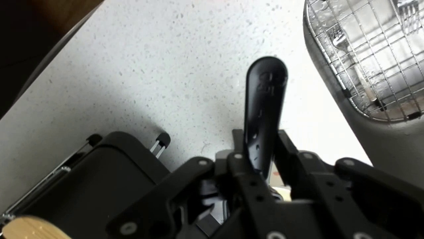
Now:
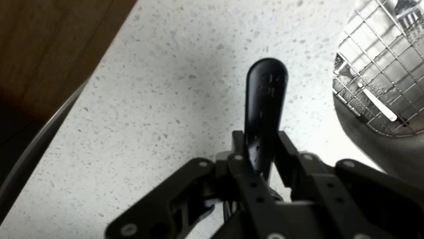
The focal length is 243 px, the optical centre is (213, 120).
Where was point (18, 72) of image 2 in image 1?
out of view
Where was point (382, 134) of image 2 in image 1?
[360, 112]
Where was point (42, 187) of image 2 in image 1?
[86, 37]
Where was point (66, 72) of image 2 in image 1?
hidden
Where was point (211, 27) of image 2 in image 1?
out of view
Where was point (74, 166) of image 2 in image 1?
[112, 24]
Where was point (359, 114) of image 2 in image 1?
[345, 87]
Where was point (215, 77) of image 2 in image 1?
out of view
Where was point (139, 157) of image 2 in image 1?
[158, 29]
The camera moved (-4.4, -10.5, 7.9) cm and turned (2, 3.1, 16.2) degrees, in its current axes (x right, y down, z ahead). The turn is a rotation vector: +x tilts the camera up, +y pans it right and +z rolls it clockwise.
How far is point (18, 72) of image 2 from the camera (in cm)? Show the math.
Match in image 1: out of view, so can't triangulate
Depth by eye ≈ 110.5 cm
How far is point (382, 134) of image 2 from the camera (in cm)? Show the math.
Match in image 1: (360, 112)
Lens distortion: small
Corrected for the turn = (360, 112) rotated by (-2, -3.1, -16.2) degrees = (336, 83)
Shift in y = 83 − 134 = -51 px
Pixels from centre = 83 − 120 = -37 px
Depth = (focal length × move down − pixels from centre × move ahead) / shift = (243 × (-10.5) − (-37) × 7.9) / (-51) = (-2551.5 − (-292.3)) / (-51) = -2259.2 / (-51) = 44.3 cm
